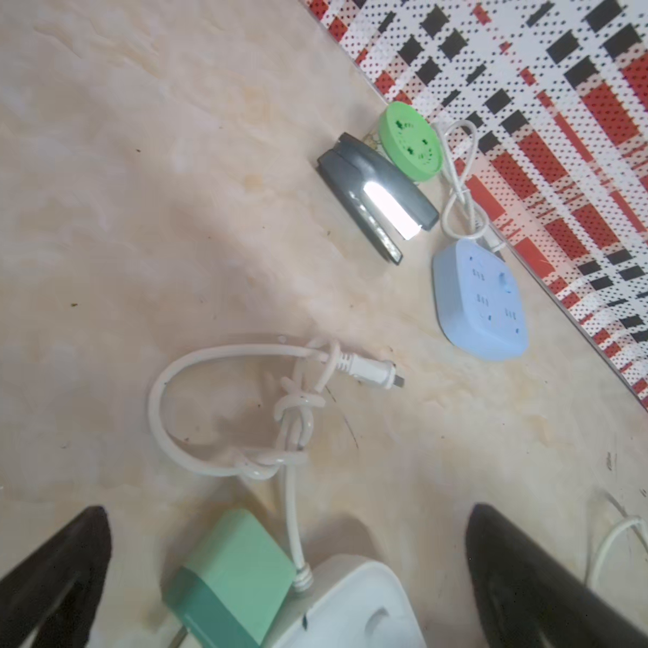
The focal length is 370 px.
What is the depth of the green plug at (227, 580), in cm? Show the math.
Physical size ≈ 4.5 cm
Opposite edges: (193, 552), (274, 619)
Size in the image = √((274 − 193)² + (619 − 552)²) = 105 px
Distance from the camera = focal length × physical size ÷ size in the image = 370 × 4.5 ÷ 105 = 15.9 cm
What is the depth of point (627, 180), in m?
0.419
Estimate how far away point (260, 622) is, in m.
0.159
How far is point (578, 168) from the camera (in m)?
0.432
